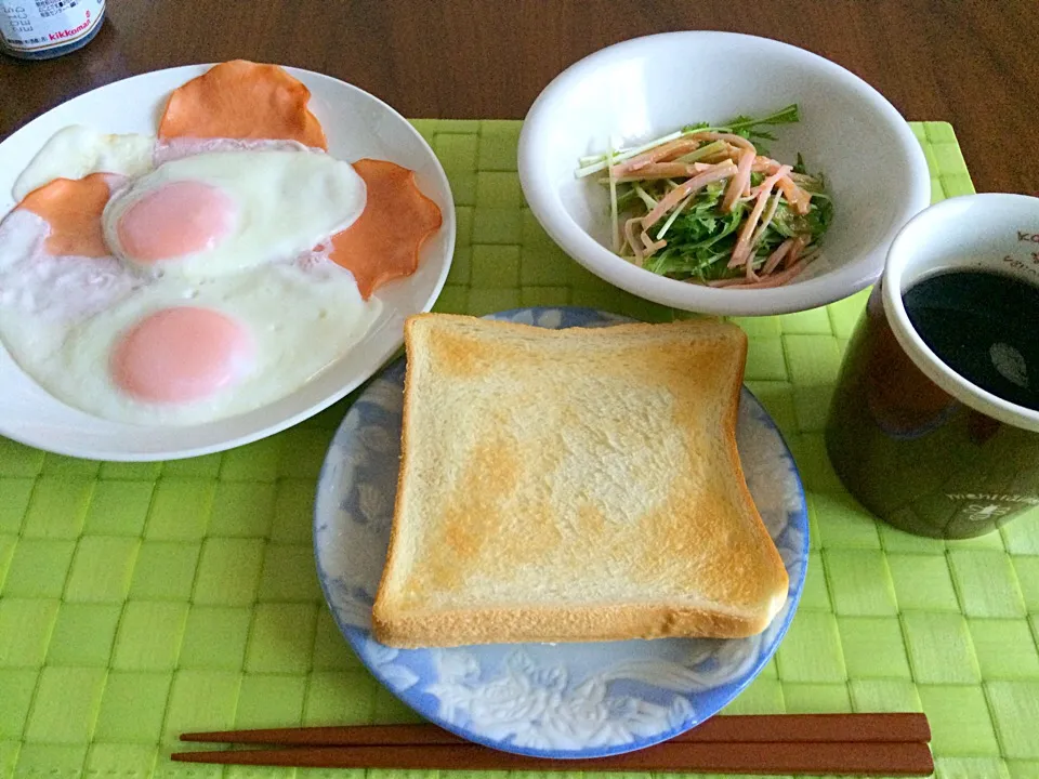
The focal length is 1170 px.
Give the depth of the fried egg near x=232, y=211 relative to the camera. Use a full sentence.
In this image, the depth of the fried egg near x=232, y=211 is roughly 0.477 meters.
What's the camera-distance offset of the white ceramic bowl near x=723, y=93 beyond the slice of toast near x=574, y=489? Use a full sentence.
Depth-wise, the white ceramic bowl near x=723, y=93 exceeds the slice of toast near x=574, y=489 by 0.104 meters.
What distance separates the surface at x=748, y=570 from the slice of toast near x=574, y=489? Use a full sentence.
The surface at x=748, y=570 and the slice of toast near x=574, y=489 are 0.062 meters apart.
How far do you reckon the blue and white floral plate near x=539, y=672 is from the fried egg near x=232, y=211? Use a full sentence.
The actual distance between the blue and white floral plate near x=539, y=672 and the fried egg near x=232, y=211 is close to 0.234 meters.
